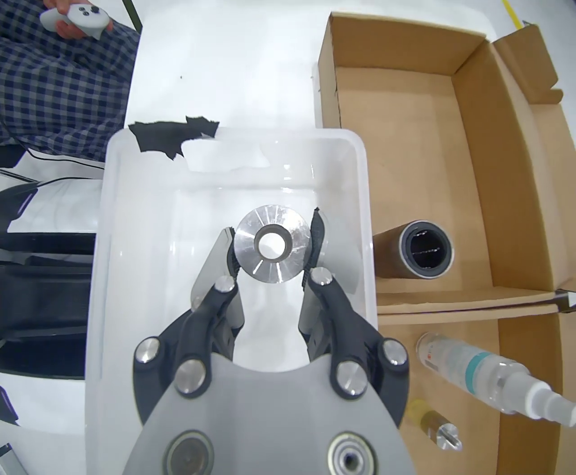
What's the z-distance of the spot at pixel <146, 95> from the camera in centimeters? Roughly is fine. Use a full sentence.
The spot at pixel <146, 95> appears at a camera distance of 27 centimetres.

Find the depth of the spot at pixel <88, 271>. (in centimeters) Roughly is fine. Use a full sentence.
The depth of the spot at pixel <88, 271> is 52 centimetres.

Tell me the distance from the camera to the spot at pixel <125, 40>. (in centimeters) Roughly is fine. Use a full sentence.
The spot at pixel <125, 40> is at a depth of 41 centimetres.

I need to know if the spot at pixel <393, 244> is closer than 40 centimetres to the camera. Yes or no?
Yes

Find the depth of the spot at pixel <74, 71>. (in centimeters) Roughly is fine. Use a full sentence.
Along the camera's viewing axis, the spot at pixel <74, 71> is 37 centimetres out.

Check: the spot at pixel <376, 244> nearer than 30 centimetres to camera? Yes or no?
Yes

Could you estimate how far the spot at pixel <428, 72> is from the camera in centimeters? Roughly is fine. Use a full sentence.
Measured from the camera, the spot at pixel <428, 72> is 29 centimetres away.

